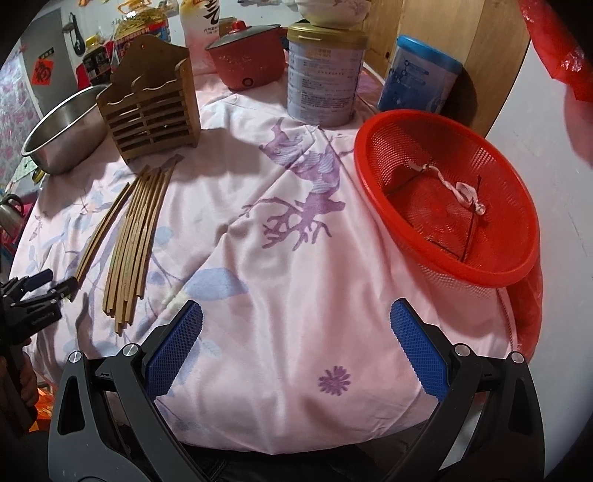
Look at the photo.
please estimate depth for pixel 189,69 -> 0.242 m
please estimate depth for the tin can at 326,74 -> 0.276 m
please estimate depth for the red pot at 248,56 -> 0.338 m
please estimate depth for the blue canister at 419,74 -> 0.269 m
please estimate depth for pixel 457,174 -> 0.283 m
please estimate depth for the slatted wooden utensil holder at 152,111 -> 0.244 m
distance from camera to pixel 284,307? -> 0.202 m
